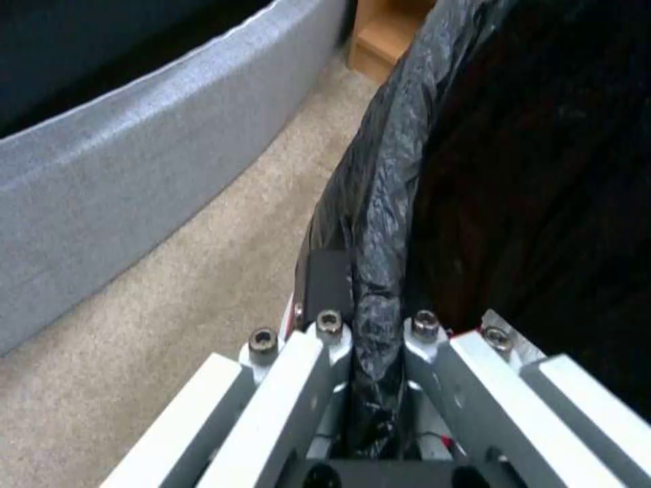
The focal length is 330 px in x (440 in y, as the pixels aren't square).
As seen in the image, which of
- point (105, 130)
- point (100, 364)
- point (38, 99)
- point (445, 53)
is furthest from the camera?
point (100, 364)

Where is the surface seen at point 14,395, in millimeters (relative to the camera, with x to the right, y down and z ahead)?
(-365, 135, 382)

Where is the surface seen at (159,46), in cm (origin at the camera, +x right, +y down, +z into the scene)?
(-20.6, -18.2, 40.4)

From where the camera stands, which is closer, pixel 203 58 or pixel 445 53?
pixel 445 53

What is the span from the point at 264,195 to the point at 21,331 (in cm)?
35.6

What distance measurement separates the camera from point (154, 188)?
0.445 metres

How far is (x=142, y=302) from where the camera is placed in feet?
1.513

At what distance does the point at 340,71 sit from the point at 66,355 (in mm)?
682

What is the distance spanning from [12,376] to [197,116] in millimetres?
326

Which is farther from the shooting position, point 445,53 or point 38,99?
point 38,99

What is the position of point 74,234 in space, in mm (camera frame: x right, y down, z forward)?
(-299, -7, 387)

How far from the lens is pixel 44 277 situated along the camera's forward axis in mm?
385

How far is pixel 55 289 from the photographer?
0.403 meters

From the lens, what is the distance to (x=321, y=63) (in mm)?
723

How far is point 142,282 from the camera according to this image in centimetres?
47.4

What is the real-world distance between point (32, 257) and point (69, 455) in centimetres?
17.1

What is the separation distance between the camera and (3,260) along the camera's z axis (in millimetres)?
341

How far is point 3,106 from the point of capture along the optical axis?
1.002 ft

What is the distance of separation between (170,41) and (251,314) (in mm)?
292

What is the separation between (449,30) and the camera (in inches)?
4.51

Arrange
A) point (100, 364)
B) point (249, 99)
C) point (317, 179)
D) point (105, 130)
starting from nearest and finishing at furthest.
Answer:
point (105, 130) < point (100, 364) < point (249, 99) < point (317, 179)

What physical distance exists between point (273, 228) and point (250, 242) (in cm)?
4.3

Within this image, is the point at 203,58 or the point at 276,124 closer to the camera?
the point at 203,58
